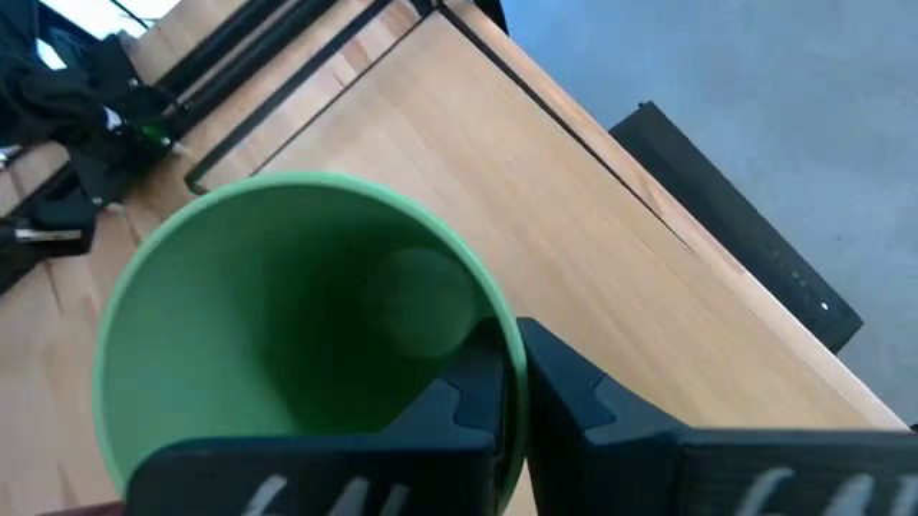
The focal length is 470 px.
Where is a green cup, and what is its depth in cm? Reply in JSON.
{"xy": [304, 294], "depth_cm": 14.7}
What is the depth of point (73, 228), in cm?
38.7
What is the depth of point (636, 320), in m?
0.244
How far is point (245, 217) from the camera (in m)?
0.103
